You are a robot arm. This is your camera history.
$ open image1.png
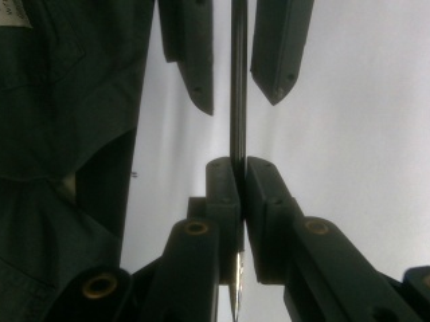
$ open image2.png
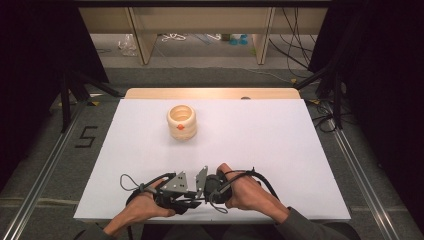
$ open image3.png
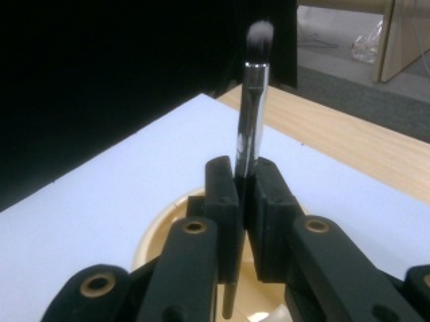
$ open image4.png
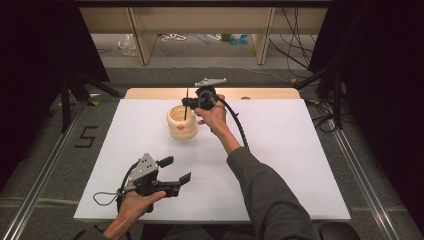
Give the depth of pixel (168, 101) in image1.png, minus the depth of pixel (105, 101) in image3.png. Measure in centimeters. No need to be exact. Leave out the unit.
-87
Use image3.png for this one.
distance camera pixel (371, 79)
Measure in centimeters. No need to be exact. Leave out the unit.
171
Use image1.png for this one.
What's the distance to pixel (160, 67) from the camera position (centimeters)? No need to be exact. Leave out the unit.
16
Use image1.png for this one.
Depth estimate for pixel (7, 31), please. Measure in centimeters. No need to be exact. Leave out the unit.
16
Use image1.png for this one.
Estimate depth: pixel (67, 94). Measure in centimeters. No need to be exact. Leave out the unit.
18
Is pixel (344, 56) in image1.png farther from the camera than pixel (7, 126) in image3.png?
no
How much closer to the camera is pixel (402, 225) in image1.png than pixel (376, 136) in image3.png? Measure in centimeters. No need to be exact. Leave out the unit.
17
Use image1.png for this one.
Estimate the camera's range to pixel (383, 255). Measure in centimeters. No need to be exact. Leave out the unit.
18
